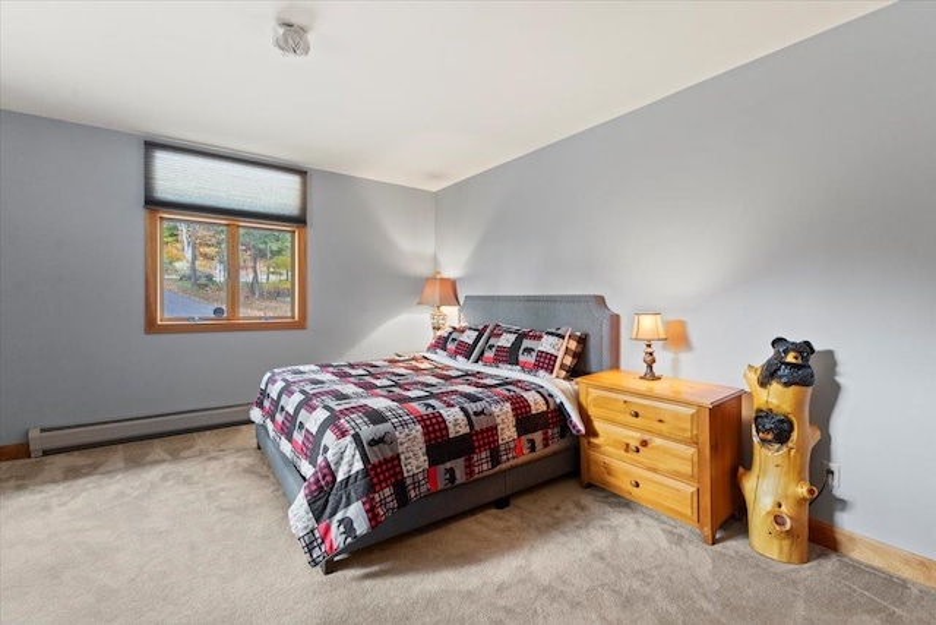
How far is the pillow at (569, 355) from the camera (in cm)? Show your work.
Edge pixels: (578, 331), (562, 379)
Actual size ≈ 35.9 cm
Size in the image = √((578 - 562)² + (379 - 331)²) = 51 px
Focal length ≈ 420 px
Depth = focal length × actual size / size in the image = 420 × 35.9 / 51 = 295.6 cm
